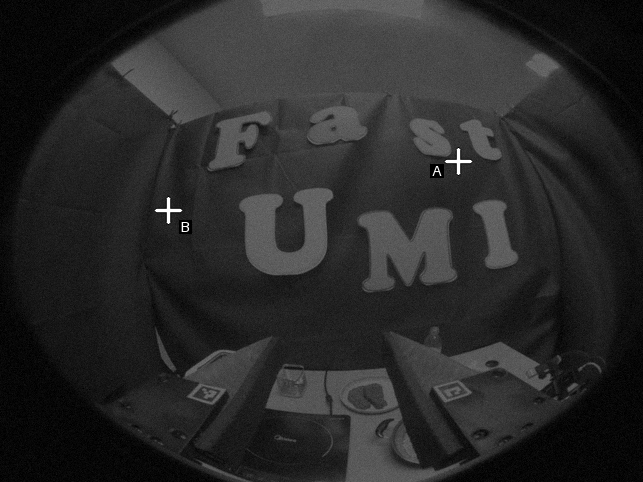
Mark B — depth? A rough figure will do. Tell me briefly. I'd estimate 79 cm.
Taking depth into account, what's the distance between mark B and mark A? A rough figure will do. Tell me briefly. The distance is about 131 cm.
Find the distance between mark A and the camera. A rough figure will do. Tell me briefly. Its depth is about 73 cm.
